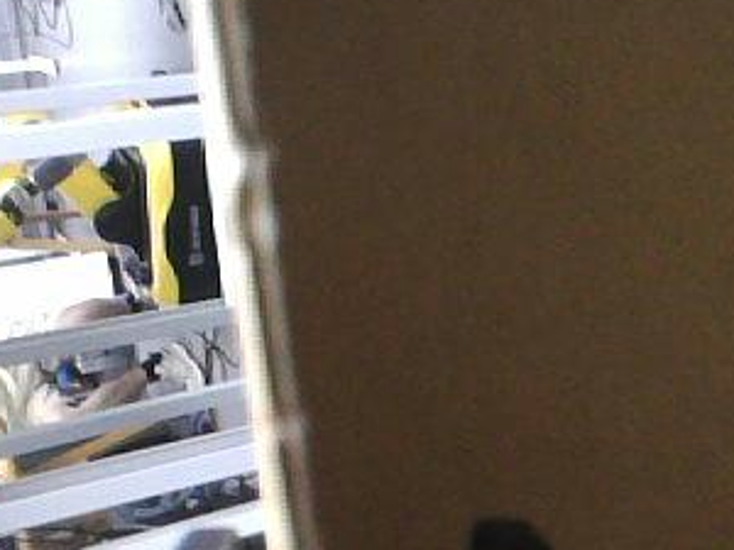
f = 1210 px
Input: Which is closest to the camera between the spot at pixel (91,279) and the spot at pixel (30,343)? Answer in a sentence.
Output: The spot at pixel (30,343) is closer.
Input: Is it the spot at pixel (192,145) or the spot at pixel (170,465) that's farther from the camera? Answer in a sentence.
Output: My answer is the spot at pixel (192,145).
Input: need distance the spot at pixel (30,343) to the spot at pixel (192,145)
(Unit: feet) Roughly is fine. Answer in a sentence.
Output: I get 2ft.
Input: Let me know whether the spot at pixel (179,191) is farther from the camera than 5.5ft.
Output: Yes.
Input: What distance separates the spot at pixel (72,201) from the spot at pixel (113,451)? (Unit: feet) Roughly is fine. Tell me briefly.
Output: Roughly 2ft.
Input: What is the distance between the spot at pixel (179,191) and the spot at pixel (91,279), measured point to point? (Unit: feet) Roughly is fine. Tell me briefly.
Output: Roughly 3ft in a straight line.
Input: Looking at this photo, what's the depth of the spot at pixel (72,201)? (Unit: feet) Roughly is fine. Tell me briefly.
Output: About 11ft from the camera.
